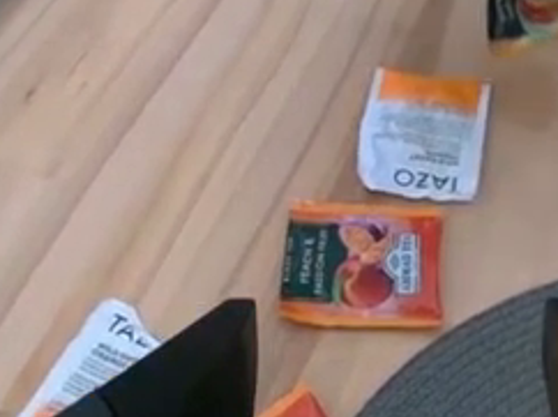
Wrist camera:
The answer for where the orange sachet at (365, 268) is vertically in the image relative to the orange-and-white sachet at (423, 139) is down.
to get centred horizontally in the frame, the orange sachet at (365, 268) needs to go left.
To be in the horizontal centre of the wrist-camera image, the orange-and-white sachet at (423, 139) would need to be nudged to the left.
